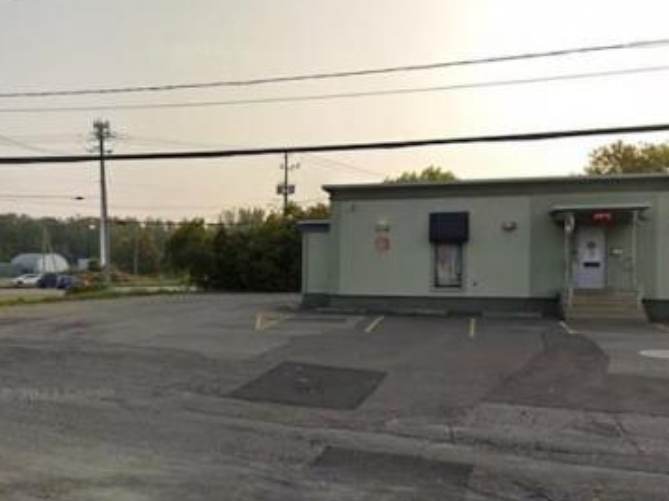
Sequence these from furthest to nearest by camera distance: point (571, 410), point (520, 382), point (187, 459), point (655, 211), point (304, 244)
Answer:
point (304, 244) → point (655, 211) → point (520, 382) → point (571, 410) → point (187, 459)

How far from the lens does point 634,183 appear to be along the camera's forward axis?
19102mm

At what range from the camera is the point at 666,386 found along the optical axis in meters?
8.72

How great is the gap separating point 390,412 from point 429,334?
23.2ft

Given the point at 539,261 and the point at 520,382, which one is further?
the point at 539,261

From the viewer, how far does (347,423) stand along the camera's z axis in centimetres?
768

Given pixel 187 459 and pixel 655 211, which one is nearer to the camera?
pixel 187 459

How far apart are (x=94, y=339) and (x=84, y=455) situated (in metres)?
8.27

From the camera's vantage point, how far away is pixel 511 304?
20.1 m

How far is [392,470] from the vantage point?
5.93 meters

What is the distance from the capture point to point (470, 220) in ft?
67.7

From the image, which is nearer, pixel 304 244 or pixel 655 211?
pixel 655 211

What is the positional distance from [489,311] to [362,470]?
15.0 meters

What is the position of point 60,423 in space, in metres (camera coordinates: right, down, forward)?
(-2.94, 1.90, 7.98)

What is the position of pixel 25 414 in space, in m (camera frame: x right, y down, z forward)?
(-3.50, 1.90, 8.47)

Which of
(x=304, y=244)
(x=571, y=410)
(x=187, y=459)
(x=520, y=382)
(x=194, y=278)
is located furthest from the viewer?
(x=194, y=278)

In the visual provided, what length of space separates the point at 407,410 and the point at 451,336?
261 inches

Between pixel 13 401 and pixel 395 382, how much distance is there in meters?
4.85

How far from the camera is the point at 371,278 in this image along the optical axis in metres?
21.9

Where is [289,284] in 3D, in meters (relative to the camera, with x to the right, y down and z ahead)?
(-2.19, 1.78, 36.63)

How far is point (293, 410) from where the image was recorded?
8389mm

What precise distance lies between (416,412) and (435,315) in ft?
39.5

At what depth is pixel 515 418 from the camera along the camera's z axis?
7.58 meters
